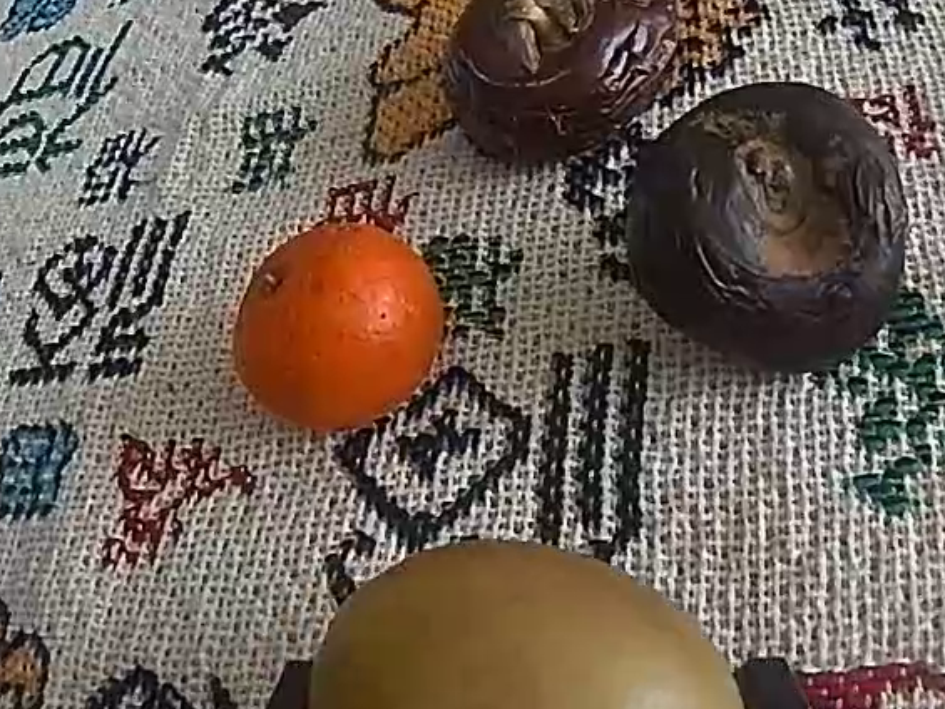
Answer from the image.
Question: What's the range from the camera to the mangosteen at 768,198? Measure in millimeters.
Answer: 134mm.

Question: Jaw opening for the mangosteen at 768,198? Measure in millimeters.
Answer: 38mm.

